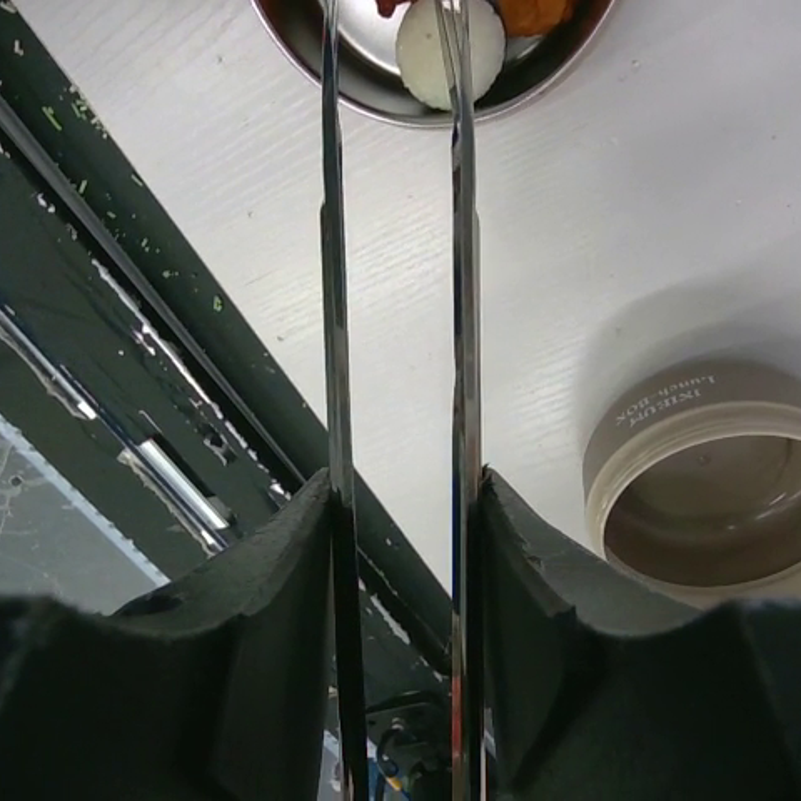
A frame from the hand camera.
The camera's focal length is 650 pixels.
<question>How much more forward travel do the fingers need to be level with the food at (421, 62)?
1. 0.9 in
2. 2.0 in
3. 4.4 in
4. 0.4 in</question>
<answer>3</answer>
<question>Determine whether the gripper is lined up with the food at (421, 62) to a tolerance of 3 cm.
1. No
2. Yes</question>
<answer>1</answer>
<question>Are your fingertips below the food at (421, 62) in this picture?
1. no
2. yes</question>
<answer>2</answer>
